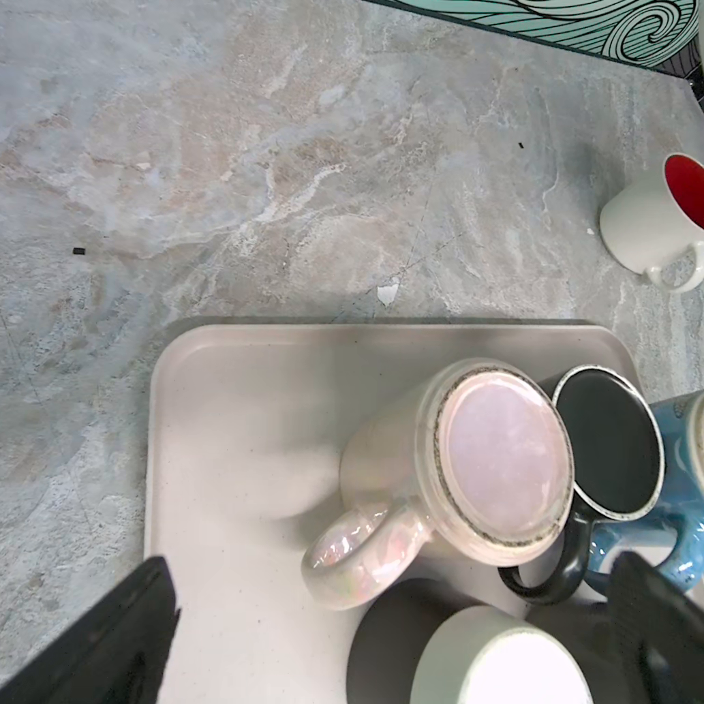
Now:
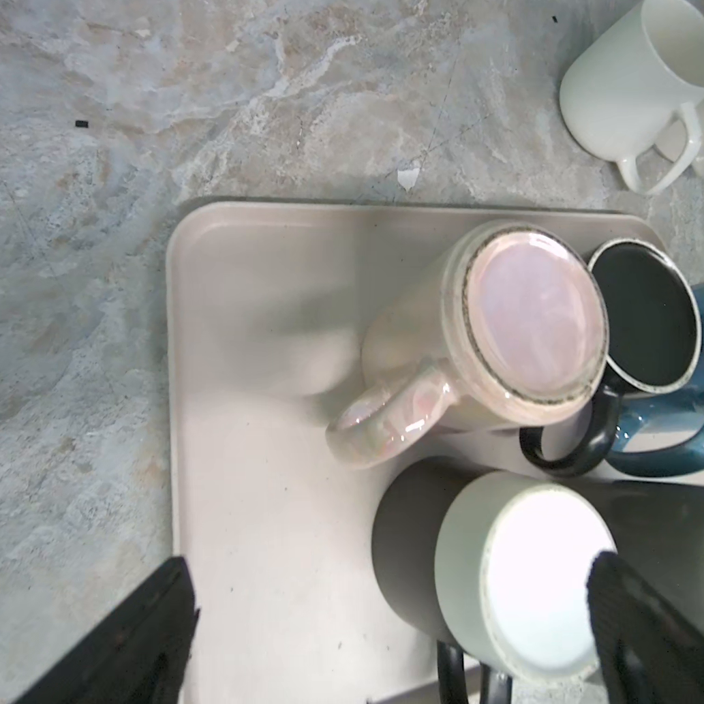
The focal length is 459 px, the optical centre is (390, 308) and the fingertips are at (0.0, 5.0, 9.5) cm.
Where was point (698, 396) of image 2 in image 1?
[667, 517]
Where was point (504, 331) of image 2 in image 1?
[474, 473]
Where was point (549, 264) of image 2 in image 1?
[516, 401]
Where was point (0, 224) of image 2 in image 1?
out of view
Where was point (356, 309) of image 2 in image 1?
[335, 426]
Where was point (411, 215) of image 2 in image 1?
[389, 332]
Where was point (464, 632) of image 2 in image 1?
out of view
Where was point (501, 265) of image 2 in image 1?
[470, 406]
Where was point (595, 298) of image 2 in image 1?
[560, 434]
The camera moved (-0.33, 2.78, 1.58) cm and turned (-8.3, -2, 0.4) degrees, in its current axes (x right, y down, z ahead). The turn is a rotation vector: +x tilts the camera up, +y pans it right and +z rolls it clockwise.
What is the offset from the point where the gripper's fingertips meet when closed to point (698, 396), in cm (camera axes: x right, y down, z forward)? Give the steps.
Match in image 1: (667, 517)
Lens distortion: small, but non-square pixels can throw off triangulation
Depth by eye: about 26.1 cm
Right of the camera: about 17.6 cm
Down from the camera: about 4.7 cm
From the fingertips = (right, down, depth) - fingertips = (17.6, 4.7, 26.1) - (0.0, 5.0, 9.5) = (17.6, -0.3, 16.6) cm
Would closing now pinch that exact spot? no
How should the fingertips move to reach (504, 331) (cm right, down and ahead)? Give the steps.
Match in image 1: (474, 473)
Lens distortion: small, but non-square pixels can throw off triangulation
Depth by eye: about 19.2 cm
Right of the camera = (x - centre x) * depth / focal length = (504 - 390) * 19.2 / 459 = 4.8 cm
Down from the camera = (y - centre y) * depth / focal length = (331 - 308) * 19.2 / 459 = 1.0 cm
From the fingertips = (right, down, depth) - fingertips = (4.8, 1.0, 19.2) - (0.0, 5.0, 9.5) = (4.8, -4.0, 9.7) cm
Would closing now pinch that exact spot? no
